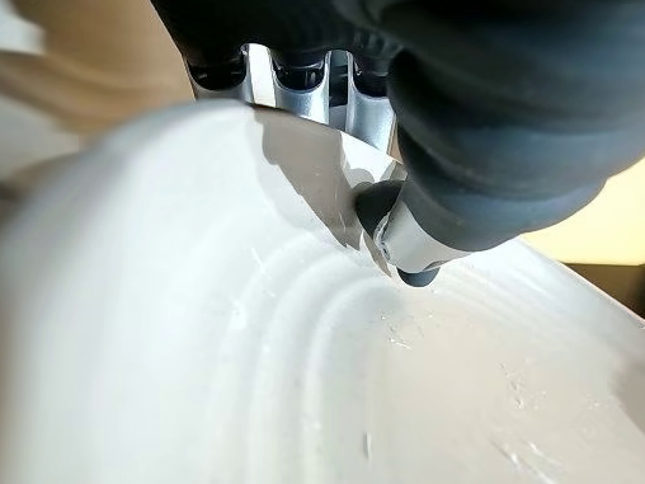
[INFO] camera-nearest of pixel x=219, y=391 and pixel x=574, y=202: Pixel x=574, y=202.
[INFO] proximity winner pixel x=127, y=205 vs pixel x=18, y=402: Pixel x=18, y=402.
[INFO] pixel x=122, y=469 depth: 78 mm.
